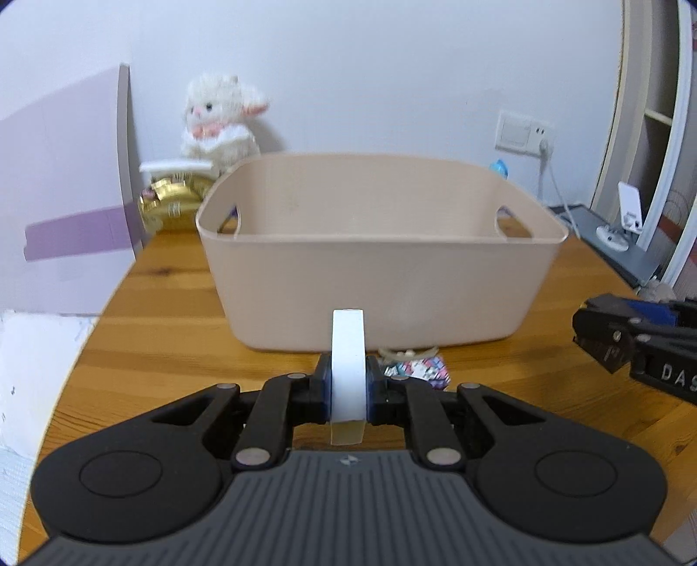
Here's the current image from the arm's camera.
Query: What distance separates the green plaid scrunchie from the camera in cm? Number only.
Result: Not in view.
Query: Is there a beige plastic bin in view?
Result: Yes.
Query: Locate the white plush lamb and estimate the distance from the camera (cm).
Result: (x=222, y=117), 45.4 cm
